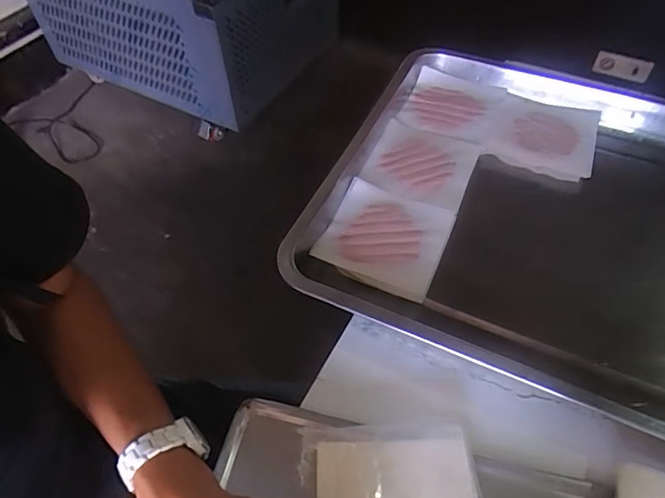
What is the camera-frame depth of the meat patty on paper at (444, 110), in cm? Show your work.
Opposite edges: (409, 95), (492, 120)
True size across the line of sight ≈ 10.5 cm
Size in pixels = √((492 - 409)² + (120 - 95)²) = 87 px
Focal length ≈ 470 px
Depth = focal length × true size / size in pixels = 470 × 10.5 / 87 = 56.7 cm
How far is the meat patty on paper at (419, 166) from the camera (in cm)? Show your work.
Opposite edges: (372, 150), (469, 180)
True size across the line of sight ≈ 11.0 cm
Size in pixels = √((469 - 372)² + (180 - 150)²) = 102 px
Depth = focal length × true size / size in pixels = 470 × 11.0 / 102 = 50.7 cm
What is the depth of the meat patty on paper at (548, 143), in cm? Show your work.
Opposite edges: (482, 140), (593, 163)
True size across the line of sight ≈ 13.3 cm
Size in pixels = √((593 - 482)² + (163 - 140)²) = 113 px
Depth = focal length × true size / size in pixels = 470 × 13.3 / 113 = 55.3 cm
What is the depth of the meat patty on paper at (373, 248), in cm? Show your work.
Opposite edges: (333, 218), (440, 259)
True size across the line of sight ≈ 11.2 cm
Size in pixels = √((440 - 333)² + (259 - 218)²) = 115 px
Depth = focal length × true size / size in pixels = 470 × 11.2 / 115 = 45.8 cm
